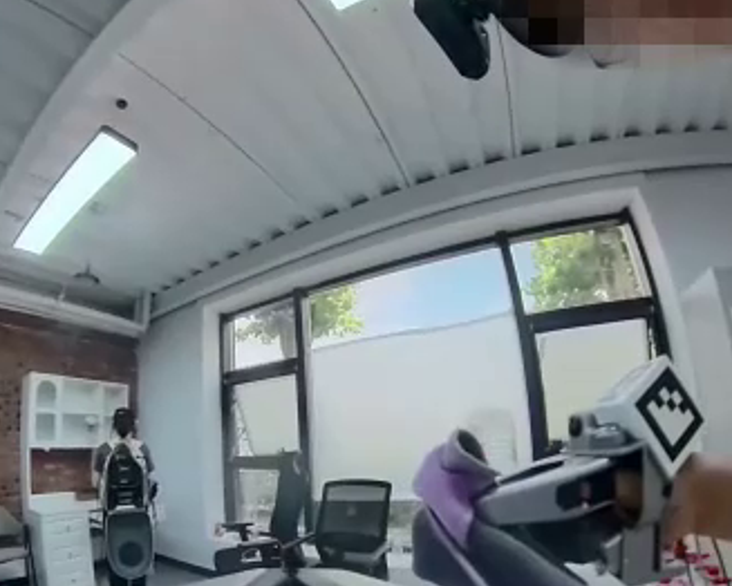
Between pixel (361, 191) and pixel (128, 522), the one that lies farther from the camera is pixel (361, 191).
As the crow flies, pixel (57, 352) to pixel (361, 191) is 3.16 m.
The nearer to the camera, of pixel (240, 285) and pixel (267, 200), is pixel (267, 200).
The camera is separated from pixel (155, 289) by 3.20 m.
